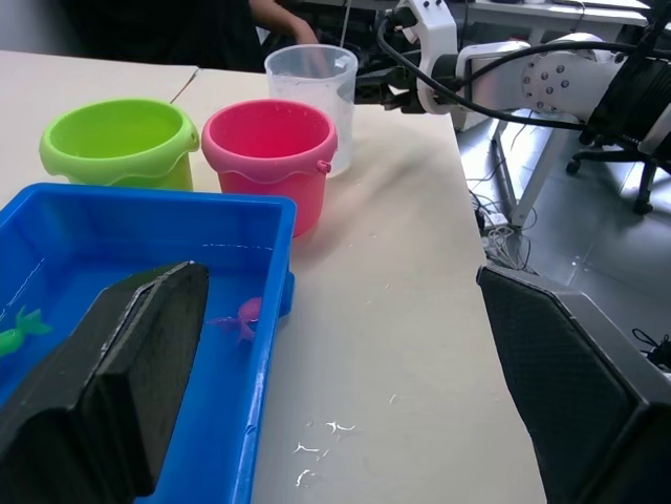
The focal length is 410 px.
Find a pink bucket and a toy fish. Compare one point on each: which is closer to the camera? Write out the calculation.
Pink bucket: at (268, 147), depth ≈ 38.1 cm
Toy fish: at (250, 310), depth ≈ 29.5 cm
Compare the depths: 29.5 < 38.1
Answer: toy fish
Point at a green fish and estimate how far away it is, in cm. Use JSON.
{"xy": [28, 324], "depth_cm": 26.1}
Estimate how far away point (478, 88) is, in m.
0.372
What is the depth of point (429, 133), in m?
0.538
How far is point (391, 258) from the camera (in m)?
0.364
